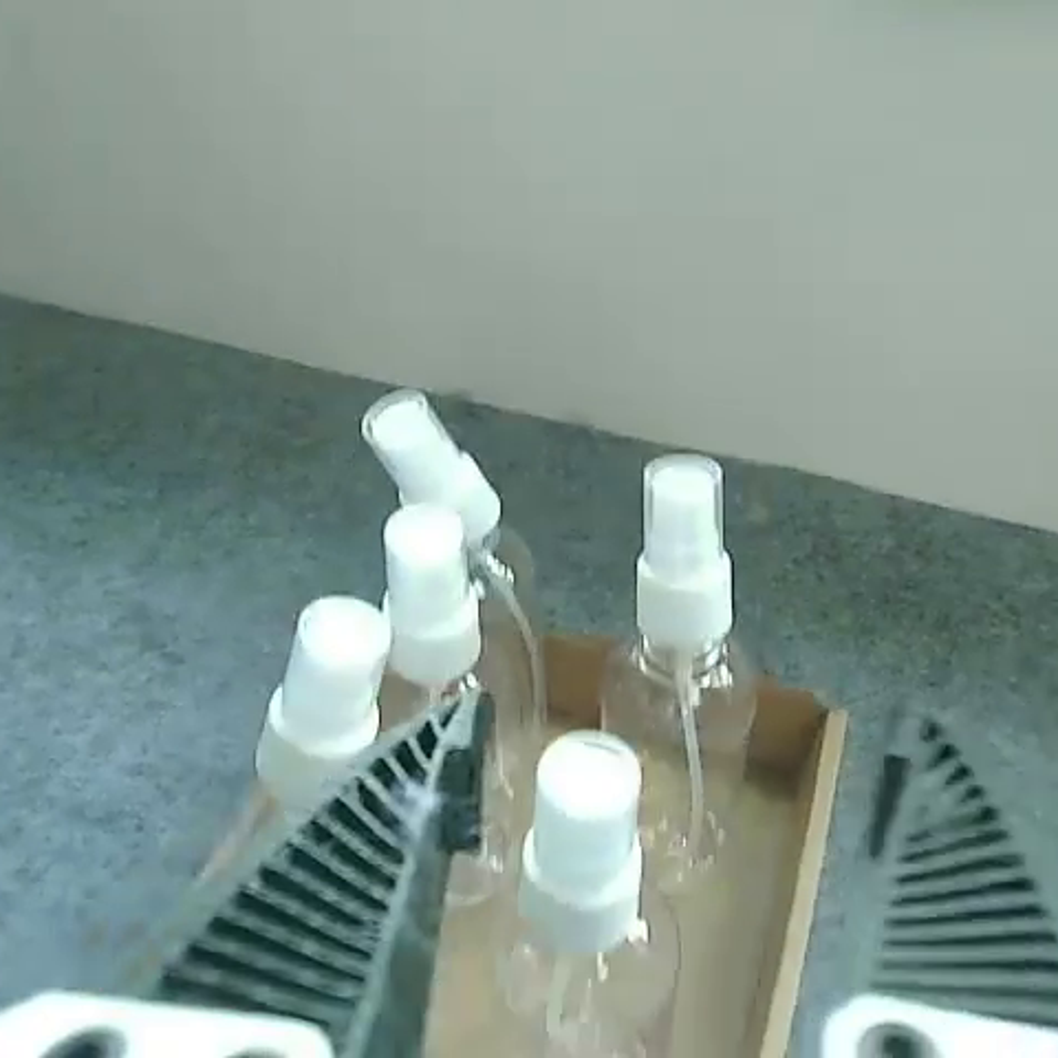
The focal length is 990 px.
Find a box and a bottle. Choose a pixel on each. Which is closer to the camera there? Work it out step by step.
Box: at (746, 924), depth ≈ 29.1 cm
Bottle: at (677, 684), depth ≈ 24.7 cm
Depths: 24.7 < 29.1
Closer: bottle
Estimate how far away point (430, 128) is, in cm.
41.1
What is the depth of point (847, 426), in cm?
42.8
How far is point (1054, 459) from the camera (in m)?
0.40
